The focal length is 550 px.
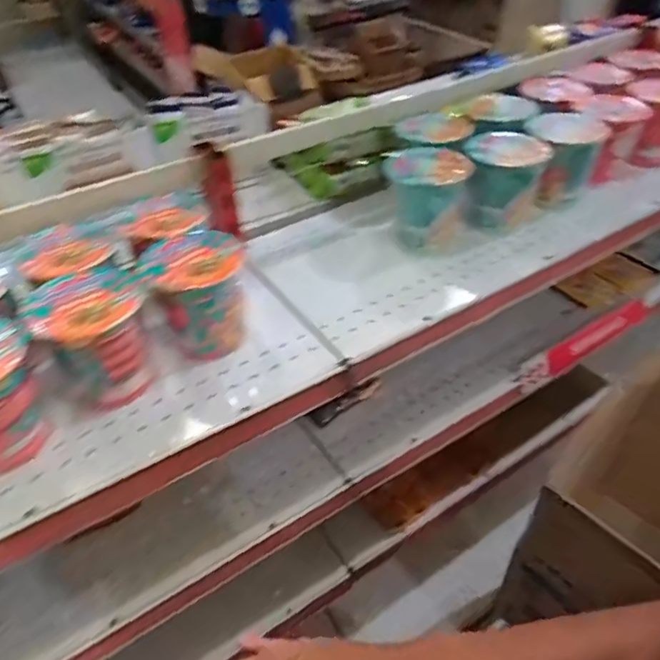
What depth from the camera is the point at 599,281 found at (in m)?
1.00

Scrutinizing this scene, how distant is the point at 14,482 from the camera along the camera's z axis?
50.3 cm

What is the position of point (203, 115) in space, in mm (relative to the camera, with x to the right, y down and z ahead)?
(-200, -339, 872)

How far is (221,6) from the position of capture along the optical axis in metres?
2.15

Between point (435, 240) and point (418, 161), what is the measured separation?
10.4cm

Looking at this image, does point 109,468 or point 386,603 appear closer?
point 109,468

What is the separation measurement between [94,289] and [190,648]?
656mm

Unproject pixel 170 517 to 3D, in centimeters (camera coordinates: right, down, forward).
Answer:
(-21.2, 25.0, 73.5)

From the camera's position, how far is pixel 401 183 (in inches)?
27.52

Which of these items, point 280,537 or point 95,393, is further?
point 280,537

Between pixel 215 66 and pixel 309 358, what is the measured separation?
1.88 meters

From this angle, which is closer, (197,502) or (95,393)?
(95,393)

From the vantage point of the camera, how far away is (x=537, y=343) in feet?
3.05

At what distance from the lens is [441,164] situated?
2.284 ft

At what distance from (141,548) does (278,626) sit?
0.32 metres

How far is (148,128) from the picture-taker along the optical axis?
0.78 m

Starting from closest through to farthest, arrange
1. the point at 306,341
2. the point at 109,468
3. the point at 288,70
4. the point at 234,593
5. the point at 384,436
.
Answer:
the point at 109,468
the point at 306,341
the point at 384,436
the point at 234,593
the point at 288,70

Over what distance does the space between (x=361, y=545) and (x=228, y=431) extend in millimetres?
538

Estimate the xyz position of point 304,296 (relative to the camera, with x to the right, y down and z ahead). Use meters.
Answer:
(-0.032, -0.042, 0.691)

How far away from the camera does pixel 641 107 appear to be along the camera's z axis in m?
0.78

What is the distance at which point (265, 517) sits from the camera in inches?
28.79

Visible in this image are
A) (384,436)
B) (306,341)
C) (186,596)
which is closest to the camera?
(306,341)

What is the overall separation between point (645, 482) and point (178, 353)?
892 mm
